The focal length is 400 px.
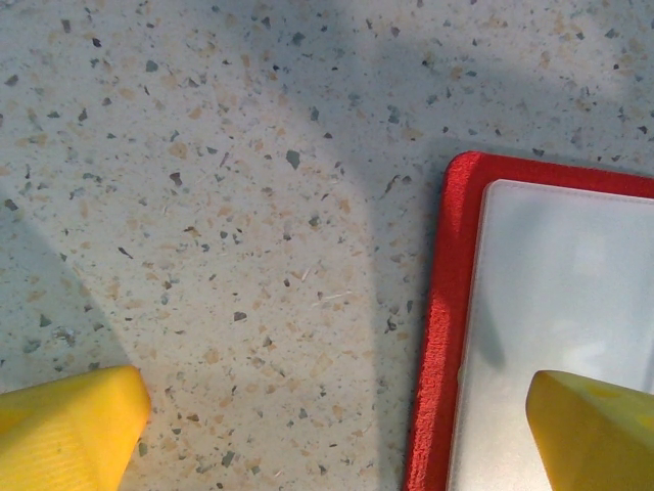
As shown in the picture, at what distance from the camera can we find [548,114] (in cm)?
10.3

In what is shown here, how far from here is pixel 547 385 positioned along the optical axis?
0.280 feet

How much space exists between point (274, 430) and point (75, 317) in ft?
0.177

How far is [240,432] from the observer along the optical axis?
9.6cm

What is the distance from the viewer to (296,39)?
95 millimetres

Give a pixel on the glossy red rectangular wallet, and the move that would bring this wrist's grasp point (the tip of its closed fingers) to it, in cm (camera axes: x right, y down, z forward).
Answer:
(447, 308), offset (2.9, -1.8, 0.6)

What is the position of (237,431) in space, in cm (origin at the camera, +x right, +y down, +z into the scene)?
(-2.2, 4.5, 9.6)

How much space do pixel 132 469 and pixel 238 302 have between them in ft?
0.154

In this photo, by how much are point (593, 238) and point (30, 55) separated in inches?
5.60

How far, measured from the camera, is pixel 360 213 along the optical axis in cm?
9.8

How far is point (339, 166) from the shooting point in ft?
0.319

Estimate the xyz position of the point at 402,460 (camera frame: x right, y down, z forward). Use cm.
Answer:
(1.9, 5.5, 10.1)

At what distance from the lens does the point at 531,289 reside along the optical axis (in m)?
0.101

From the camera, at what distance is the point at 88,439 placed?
0.247ft

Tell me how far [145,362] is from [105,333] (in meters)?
0.011
